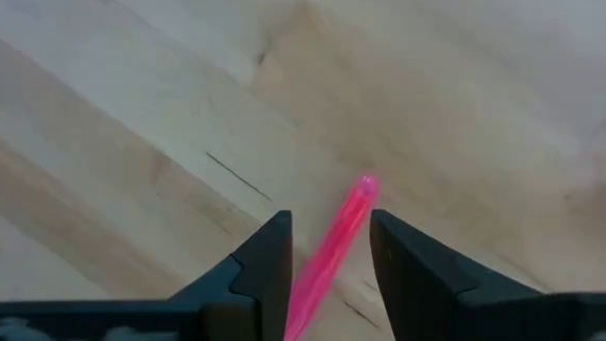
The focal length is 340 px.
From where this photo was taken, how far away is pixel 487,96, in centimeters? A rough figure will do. 13 cm
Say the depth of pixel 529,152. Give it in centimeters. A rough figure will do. 13 cm
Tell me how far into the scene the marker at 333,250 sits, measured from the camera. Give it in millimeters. 145 mm
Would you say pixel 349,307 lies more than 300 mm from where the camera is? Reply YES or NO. NO
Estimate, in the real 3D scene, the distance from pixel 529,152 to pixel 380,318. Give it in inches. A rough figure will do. 4 in
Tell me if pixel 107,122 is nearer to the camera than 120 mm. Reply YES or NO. NO
